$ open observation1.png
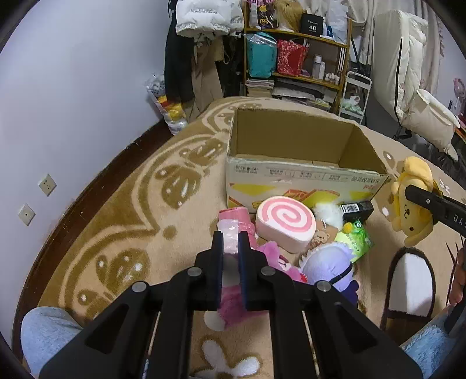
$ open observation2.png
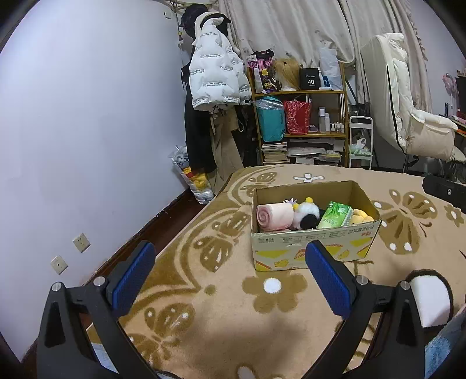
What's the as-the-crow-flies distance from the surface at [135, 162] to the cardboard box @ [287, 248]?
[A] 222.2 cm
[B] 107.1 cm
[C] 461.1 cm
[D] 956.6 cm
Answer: [B] 107.1 cm
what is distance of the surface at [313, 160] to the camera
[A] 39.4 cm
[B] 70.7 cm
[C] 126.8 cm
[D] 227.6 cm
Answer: [C] 126.8 cm
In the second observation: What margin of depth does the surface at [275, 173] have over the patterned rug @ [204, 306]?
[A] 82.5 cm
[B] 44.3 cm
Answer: [B] 44.3 cm
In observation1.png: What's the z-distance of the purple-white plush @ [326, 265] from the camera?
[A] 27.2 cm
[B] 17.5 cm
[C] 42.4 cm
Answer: [B] 17.5 cm
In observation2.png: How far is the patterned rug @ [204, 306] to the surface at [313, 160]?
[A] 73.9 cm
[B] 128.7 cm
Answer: [B] 128.7 cm
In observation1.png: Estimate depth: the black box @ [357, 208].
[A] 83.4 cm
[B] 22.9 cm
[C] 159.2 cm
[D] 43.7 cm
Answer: [B] 22.9 cm
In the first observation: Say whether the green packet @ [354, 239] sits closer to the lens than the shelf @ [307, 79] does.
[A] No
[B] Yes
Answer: [B] Yes
